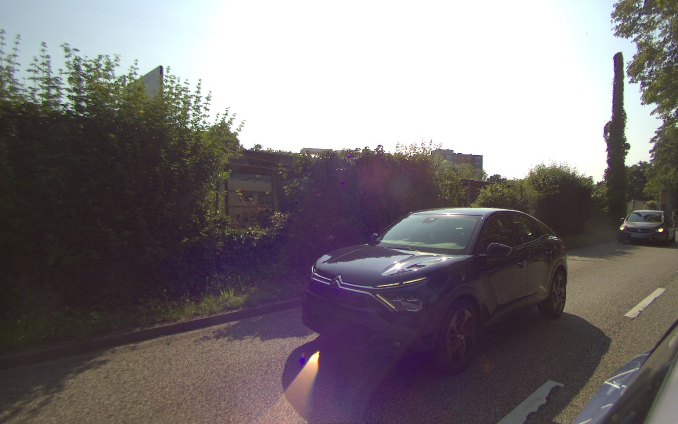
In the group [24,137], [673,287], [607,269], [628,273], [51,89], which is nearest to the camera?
[24,137]

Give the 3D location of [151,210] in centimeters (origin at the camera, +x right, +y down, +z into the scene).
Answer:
(-268, 4, 513)

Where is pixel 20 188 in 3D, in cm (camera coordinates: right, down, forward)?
(-383, -22, 428)

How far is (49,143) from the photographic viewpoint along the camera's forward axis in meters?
4.57

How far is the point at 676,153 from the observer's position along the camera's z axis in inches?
2072

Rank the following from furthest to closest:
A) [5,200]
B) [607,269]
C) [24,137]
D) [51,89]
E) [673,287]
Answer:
[607,269] → [673,287] → [51,89] → [24,137] → [5,200]

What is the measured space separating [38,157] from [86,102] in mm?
909

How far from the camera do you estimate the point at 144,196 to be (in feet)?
16.5

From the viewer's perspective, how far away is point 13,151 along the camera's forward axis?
4219mm

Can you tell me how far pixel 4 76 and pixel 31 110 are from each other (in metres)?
0.42

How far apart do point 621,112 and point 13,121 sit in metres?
28.8

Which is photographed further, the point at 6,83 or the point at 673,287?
the point at 673,287

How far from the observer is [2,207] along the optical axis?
4080mm

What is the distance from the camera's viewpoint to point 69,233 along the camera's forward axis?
4.71 m

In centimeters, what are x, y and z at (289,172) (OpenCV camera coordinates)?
(-89, -67, 687)

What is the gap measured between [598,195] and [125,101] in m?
23.1

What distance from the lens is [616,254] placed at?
11641 mm

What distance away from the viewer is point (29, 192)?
4316mm

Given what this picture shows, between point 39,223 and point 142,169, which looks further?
point 142,169

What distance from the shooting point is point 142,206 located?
508 cm

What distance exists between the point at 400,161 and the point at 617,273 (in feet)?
18.8

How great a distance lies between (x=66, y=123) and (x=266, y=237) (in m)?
3.33

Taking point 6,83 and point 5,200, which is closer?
point 5,200
